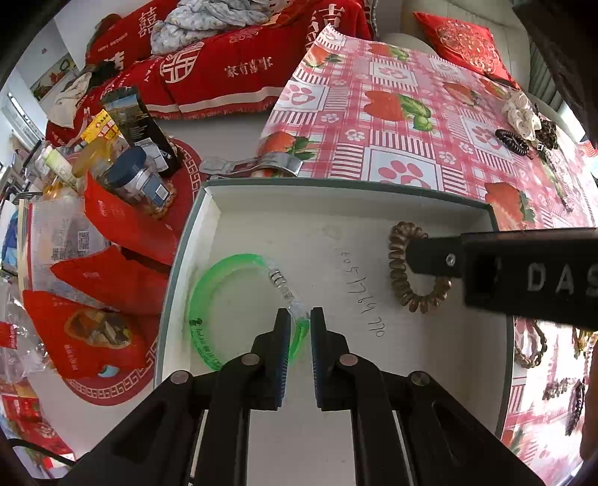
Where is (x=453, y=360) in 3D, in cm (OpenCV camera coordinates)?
(9.9, 6.8, 11.5)

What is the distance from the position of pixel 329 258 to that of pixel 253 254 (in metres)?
0.049

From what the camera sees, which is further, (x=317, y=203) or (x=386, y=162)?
(x=386, y=162)

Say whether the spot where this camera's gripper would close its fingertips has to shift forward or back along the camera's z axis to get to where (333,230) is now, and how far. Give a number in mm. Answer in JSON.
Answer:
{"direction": "forward", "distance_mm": 25}

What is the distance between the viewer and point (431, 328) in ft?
0.410

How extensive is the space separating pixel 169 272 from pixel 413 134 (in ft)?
1.317

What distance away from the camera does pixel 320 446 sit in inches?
4.12

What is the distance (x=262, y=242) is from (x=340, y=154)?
0.352ft

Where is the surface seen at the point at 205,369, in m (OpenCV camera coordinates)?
(-0.062, 0.074, 0.128)

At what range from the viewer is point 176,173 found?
18.47 inches

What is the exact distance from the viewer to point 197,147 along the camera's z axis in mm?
953

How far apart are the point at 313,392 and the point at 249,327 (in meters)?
0.055

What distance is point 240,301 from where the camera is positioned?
0.143 metres

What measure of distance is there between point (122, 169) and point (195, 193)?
171 mm

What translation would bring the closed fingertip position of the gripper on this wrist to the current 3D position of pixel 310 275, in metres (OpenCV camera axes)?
(0.006, -0.022, 0.014)

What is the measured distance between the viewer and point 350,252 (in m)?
0.149

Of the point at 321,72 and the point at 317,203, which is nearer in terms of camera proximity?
the point at 317,203

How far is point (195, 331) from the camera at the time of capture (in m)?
0.131

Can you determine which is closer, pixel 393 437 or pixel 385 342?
pixel 393 437

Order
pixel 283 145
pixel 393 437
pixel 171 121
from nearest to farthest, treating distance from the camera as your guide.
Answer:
pixel 393 437 < pixel 283 145 < pixel 171 121

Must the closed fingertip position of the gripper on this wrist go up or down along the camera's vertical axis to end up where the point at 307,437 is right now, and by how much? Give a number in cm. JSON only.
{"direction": "down", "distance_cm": 7.5}

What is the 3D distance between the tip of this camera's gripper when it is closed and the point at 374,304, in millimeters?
46

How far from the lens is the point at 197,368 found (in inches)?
5.05

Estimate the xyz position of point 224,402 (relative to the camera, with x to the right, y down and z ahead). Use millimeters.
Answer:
(-22, 42, 53)

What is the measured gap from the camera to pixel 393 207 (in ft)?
0.471

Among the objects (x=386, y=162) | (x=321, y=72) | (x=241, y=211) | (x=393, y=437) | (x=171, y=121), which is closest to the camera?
(x=393, y=437)

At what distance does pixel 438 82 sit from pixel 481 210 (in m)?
0.297
